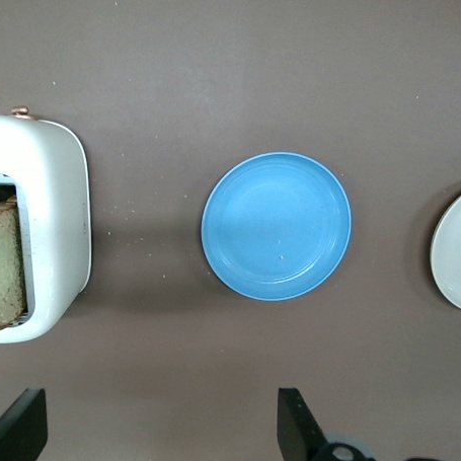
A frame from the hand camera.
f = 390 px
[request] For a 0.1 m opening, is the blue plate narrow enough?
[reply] no
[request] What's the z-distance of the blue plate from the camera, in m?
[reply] 0.530 m
